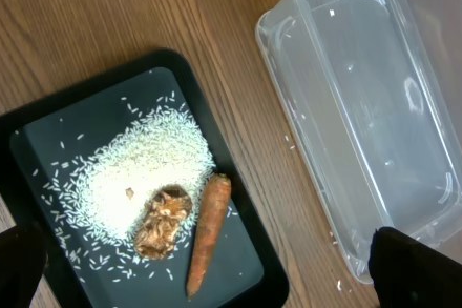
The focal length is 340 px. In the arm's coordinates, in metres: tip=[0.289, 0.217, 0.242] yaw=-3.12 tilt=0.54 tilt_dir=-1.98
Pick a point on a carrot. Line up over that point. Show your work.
Carrot: pixel (208, 229)
Where the gripper would land: (147, 162)
Offset right in the picture ≈ 0.057 m
Offset up in the picture ≈ -0.063 m
Picture right, in the arm's axes = (cos(yaw), sin(yaw)) = (cos(-3.12), sin(-3.12)) = (-1.000, -0.022)
Picture up, in the arm's axes = (-sin(yaw), cos(yaw)) = (0.022, -1.000)
Move = offset right × picture right + offset up × picture up = 0.057 × (-1.000, -0.022) + (-0.063) × (0.022, -1.000) = (-0.058, 0.062) m
Goal = tip + move = (0.289, 0.217) + (-0.058, 0.062) = (0.231, 0.279) m
Distance to move = √((-0.058)² + 0.062²) = 0.085 m
Lined up before the move (within 0.02 m)? 0.085 ≥ 0.02, so no
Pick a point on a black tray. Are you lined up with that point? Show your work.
Black tray: pixel (77, 93)
Where the gripper would land: (147, 162)
Offset right in the picture ≈ -0.066 m
Offset up in the picture ≈ 0.064 m
Picture right, in the arm's axes = (cos(yaw), sin(yaw)) = (cos(-3.12), sin(-3.12)) = (-1.000, -0.022)
Picture up, in the arm's axes = (-sin(yaw), cos(yaw)) = (0.022, -1.000)
Move = offset right × picture right + offset up × picture up = -0.066 × (-1.000, -0.022) + 0.064 × (0.022, -1.000) = (0.067, -0.063) m
Goal = tip + move = (0.289, 0.217) + (0.067, -0.063) = (0.356, 0.154) m
Distance to move = √(0.067² + (-0.063)²) = 0.092 m
Lined up (within 0.02 m)? 0.092 ≥ 0.02, so no
